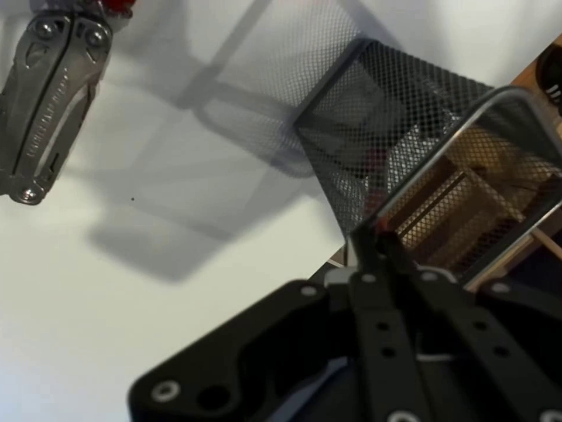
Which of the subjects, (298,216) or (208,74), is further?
(298,216)

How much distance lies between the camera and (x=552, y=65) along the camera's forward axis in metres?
1.240

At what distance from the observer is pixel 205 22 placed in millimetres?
211

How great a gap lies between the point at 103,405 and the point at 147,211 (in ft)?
0.681

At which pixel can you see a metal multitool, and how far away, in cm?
[42, 111], 19.5 cm

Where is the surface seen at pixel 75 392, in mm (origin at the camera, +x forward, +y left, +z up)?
(348, 164, -145)

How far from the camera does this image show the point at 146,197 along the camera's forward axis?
0.259 meters

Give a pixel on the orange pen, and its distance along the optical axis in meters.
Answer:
(381, 224), 0.166 meters

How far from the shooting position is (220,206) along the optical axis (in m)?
0.279

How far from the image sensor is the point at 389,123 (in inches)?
7.40

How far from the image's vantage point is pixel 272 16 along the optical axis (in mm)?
219

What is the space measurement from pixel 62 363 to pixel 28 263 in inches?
4.05

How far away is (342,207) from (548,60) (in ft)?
4.472

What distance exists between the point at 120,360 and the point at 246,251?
0.447 ft

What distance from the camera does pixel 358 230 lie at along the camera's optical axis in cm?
16.4

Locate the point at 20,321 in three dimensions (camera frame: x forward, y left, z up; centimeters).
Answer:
(28.7, 17.0, -7.2)

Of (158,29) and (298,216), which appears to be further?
(298,216)

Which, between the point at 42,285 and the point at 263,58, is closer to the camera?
the point at 263,58

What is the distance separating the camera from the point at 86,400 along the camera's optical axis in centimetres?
35.9
